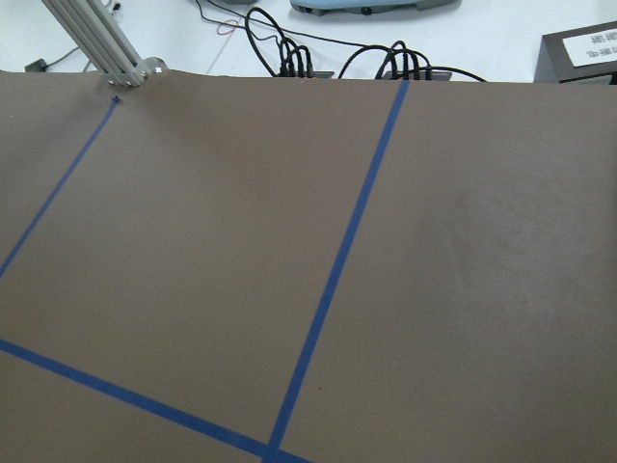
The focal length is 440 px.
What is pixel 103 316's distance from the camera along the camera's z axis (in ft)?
1.489

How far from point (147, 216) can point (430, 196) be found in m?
0.313

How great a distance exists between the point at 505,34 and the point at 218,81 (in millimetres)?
412

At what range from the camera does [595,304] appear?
0.329 meters

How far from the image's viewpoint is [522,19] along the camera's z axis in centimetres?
63.9

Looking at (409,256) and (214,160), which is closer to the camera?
(409,256)

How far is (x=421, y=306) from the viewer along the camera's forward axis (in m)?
0.365

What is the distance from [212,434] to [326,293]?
0.487 feet

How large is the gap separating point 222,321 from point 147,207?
0.610 feet

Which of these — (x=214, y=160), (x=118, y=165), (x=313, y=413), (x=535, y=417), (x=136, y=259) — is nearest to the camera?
(x=535, y=417)

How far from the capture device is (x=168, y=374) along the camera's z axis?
399 millimetres

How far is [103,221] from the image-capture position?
526mm

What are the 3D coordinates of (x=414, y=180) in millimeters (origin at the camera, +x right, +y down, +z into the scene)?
(102, -47, 430)

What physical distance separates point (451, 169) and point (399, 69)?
0.277 metres

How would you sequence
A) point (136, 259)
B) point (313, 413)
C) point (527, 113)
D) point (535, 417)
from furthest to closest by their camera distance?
point (136, 259), point (527, 113), point (313, 413), point (535, 417)

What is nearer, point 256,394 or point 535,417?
point 535,417

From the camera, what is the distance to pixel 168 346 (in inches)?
16.32

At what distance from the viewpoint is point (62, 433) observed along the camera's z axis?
1.310 ft

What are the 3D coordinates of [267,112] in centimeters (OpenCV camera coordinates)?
(-5.0, -14.3, 54.3)

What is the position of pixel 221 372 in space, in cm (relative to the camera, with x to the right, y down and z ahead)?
(-7.6, 12.4, 38.6)

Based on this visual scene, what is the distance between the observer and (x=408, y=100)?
0.485 m

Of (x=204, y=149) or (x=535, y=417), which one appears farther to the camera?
(x=204, y=149)

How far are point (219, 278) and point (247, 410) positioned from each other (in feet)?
0.427
